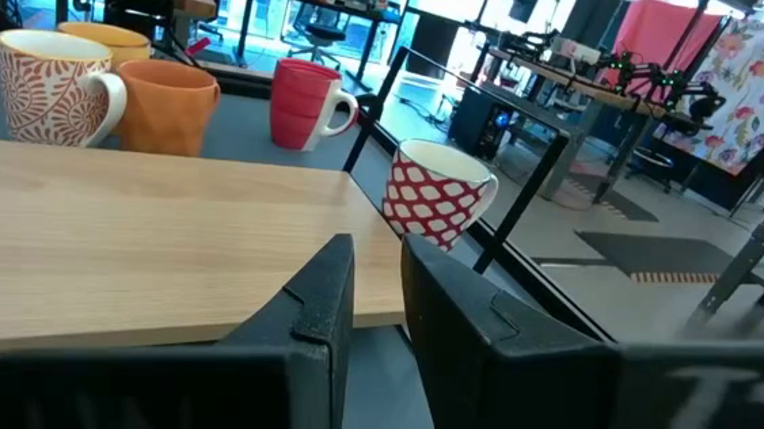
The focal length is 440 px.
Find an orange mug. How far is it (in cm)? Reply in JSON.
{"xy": [174, 91], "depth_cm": 37.6}
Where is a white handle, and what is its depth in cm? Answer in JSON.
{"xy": [117, 91], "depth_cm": 36.0}
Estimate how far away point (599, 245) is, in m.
2.290
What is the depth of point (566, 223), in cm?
245.1
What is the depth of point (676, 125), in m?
3.391
